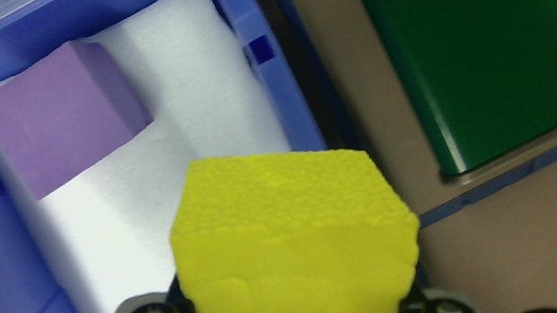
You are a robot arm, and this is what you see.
1. At which pixel can you see the yellow block, and how far away, in meters? Not visible? Then just say "not visible".
x=295, y=244, 0.117 m
2. Locate the purple block with one point. Not visible? Then just say "not visible".
x=62, y=113
